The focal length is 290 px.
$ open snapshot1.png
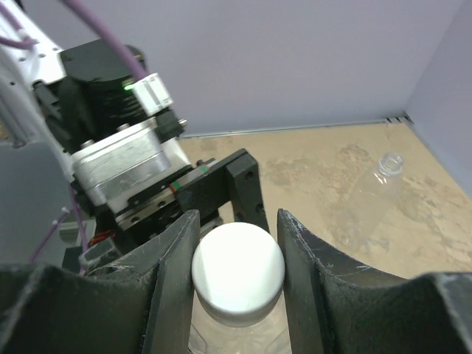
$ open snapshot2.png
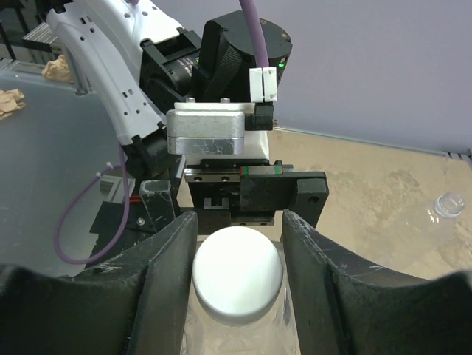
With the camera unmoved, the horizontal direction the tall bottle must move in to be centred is left.
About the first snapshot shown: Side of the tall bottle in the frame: right.
